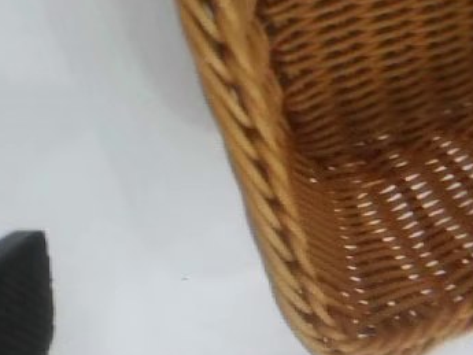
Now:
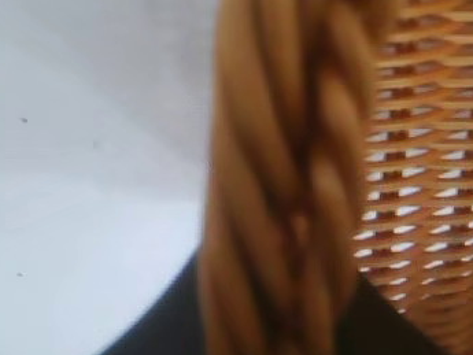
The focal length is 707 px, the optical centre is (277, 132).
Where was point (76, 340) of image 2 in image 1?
[165, 162]
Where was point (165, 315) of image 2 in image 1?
on the gripper
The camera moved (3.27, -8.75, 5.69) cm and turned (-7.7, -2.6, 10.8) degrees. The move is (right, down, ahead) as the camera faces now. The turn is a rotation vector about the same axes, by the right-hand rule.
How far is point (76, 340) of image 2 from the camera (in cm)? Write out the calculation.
In image 1: (165, 162)
Lens distortion: small
Corrected for the turn = (165, 162) rotated by (7.7, 2.6, -10.8) degrees = (196, 85)
Shift in y = 85 - 340 = -255 px
Pixels from centre = 85 - 132 = -47 px
Depth = (focal length × move down - pixels from centre × move ahead) / shift = (707 × (-8.75) - (-47) × 5.69) / (-255) = (-6186.25 - (-267.43)) / (-255) = -5918.82 / (-255) = 23.2 cm
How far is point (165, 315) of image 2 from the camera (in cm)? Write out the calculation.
In image 1: it moves with the camera, so can't triangulate
Depth ≈ 8.9 cm
